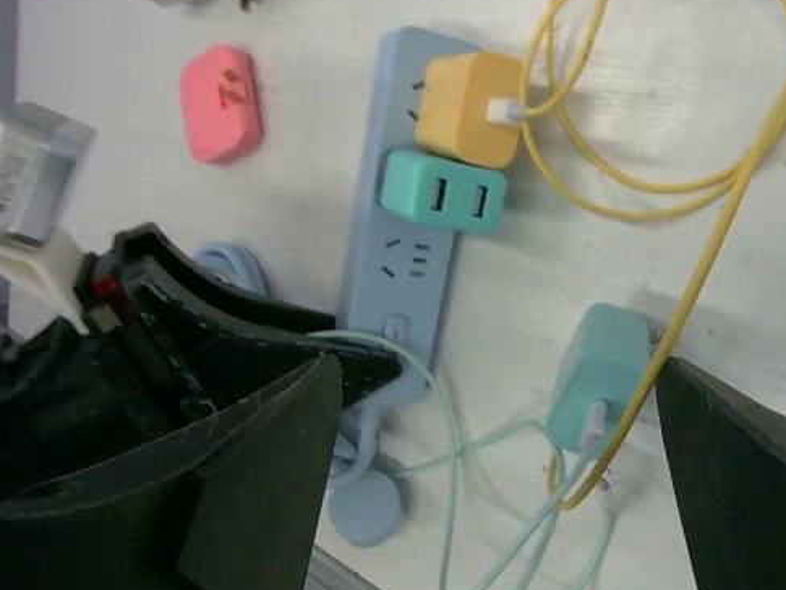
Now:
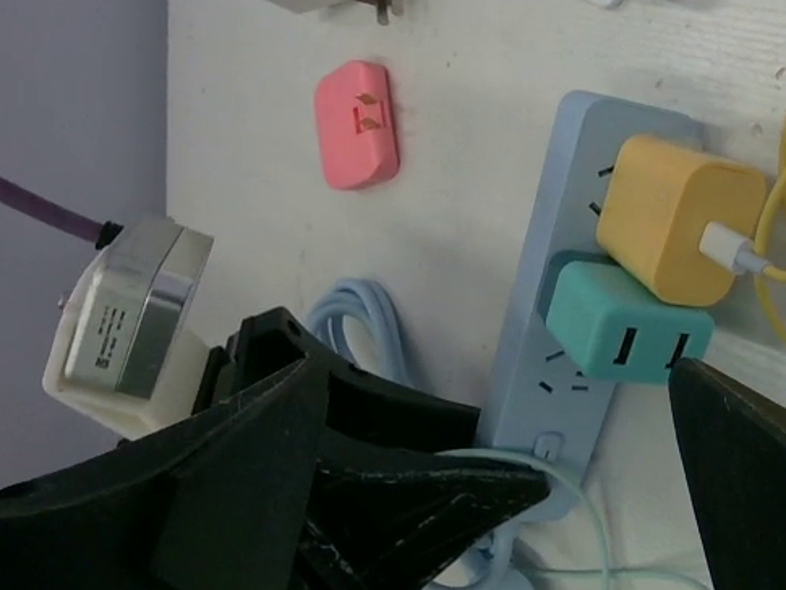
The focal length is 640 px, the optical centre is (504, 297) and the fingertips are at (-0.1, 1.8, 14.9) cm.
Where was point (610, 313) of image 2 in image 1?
[424, 168]
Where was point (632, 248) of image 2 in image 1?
[440, 132]
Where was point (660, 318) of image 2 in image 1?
[464, 172]
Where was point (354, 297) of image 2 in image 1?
[221, 259]
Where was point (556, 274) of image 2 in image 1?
[385, 162]
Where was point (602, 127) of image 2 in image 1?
[411, 48]
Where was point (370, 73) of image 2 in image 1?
[234, 56]
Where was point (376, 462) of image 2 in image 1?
[249, 329]
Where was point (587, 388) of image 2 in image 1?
[424, 273]
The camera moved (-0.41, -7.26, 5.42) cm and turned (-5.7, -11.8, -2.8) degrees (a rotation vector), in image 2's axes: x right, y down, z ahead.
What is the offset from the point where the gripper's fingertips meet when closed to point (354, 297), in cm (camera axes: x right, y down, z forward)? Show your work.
Match in image 1: (221, 259)
Lens distortion: small
Corrected for the turn = (221, 259) rotated by (5.7, 11.8, 2.8) degrees = (369, 189)
Parallax in y = 189 − 297 = -108 px
Pixels from centre = 189 − 297 = -108 px
Depth = (focal length × move down − pixels from centre × move ahead) / parallax = (640 × (-7.26) − (-108) × 5.42) / (-108) = (-4646.4 − (-585.36)) / (-108) = -4061.04 / (-108) = 37.6 cm
Right of the camera = (x − centre x) × depth / focal length = (354 − 504) × 37.6 / 640 = -8.8 cm
Down from the camera = (y − centre y) × depth / focal length = (297 − 297) × 37.6 / 640 = 0.0 cm
From the fingertips = (right, down, depth) − fingertips = (-8.8, 0.0, 37.6) − (-0.1, 1.8, 14.9) = (-8.7, -1.8, 22.7) cm
Between the fingers? no
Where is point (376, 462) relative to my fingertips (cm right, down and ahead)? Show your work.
Match in image 1: (249, 329)
Lens distortion: small
Corrected for the turn = (249, 329) rotated by (5.7, 11.8, 2.8) degrees = (392, 256)
Parallax in y = 256 − 462 = -206 px
Pixels from centre = 256 − 297 = -41 px
Depth = (focal length × move down − pixels from centre × move ahead) / parallax = (640 × (-7.26) − (-41) × 5.42) / (-206) = (-4646.4 − (-222.22)) / (-206) = -4424.18 / (-206) = 21.5 cm
Right of the camera = (x − centre x) × depth / focal length = (376 − 504) × 21.5 / 640 = -4.3 cm
Down from the camera = (y − centre y) × depth / focal length = (462 − 297) × 21.5 / 640 = 5.5 cm
From the fingertips = (right, down, depth) − fingertips = (-4.3, 5.5, 21.5) − (-0.1, 1.8, 14.9) = (-4.2, 3.7, 6.6) cm
Between the fingers? no
